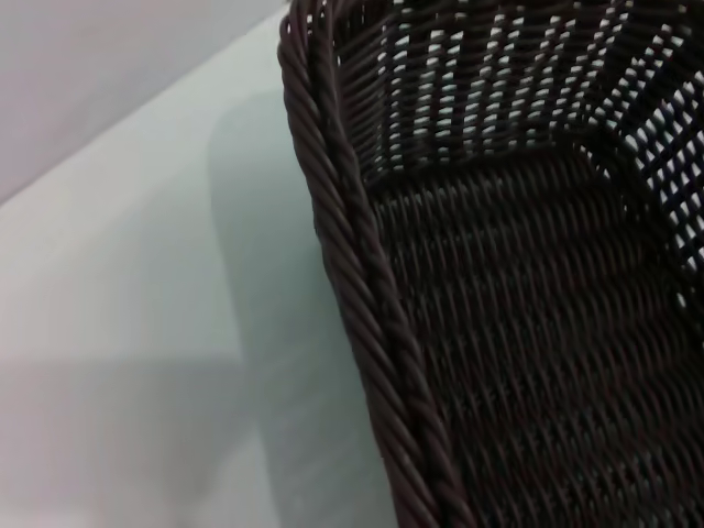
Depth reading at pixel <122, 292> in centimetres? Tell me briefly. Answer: About 34 cm.
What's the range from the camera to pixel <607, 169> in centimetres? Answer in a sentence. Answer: It's 43 cm away.
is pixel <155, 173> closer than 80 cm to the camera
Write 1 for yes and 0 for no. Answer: 1
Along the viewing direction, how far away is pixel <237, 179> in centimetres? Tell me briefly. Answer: 38 cm or so.
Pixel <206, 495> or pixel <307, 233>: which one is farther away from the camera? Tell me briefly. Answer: Pixel <307, 233>, by depth.
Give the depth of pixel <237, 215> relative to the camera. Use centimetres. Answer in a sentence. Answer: It's about 37 cm away.
